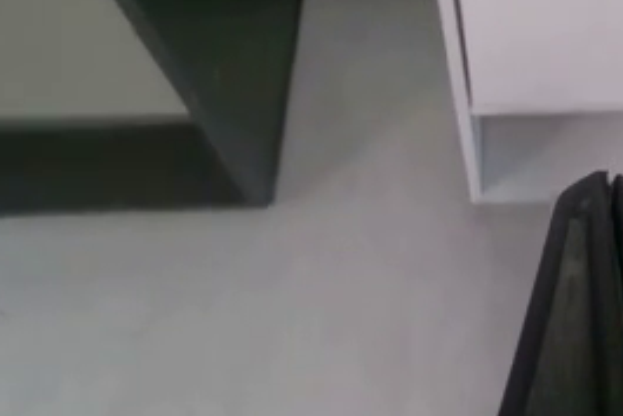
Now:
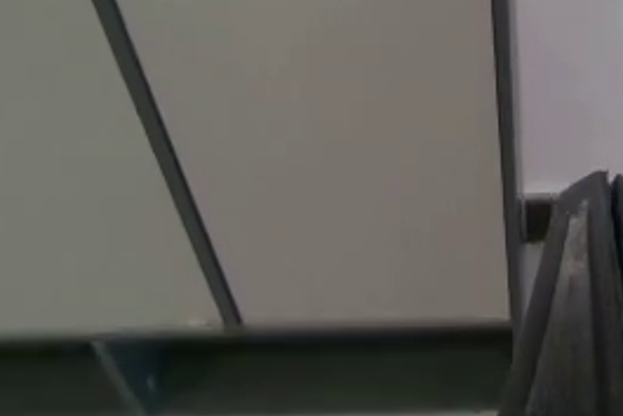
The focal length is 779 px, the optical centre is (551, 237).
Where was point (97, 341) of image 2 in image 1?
out of view
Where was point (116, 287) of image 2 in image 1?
out of view
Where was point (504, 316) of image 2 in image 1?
[170, 112]
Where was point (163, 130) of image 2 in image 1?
out of view
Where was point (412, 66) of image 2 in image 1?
out of view
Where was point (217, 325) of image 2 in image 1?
out of view
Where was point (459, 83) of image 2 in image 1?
out of view
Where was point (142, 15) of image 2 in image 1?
out of view
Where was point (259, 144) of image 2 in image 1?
out of view
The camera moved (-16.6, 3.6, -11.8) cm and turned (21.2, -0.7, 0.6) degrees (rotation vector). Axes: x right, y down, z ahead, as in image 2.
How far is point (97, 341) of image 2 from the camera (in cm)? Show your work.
Match in image 1: out of view, so can't triangulate
Estimated depth ~ 52.4 cm
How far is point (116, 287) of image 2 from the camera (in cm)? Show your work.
Match in image 1: out of view, so can't triangulate
Estimated depth ~ 49.3 cm
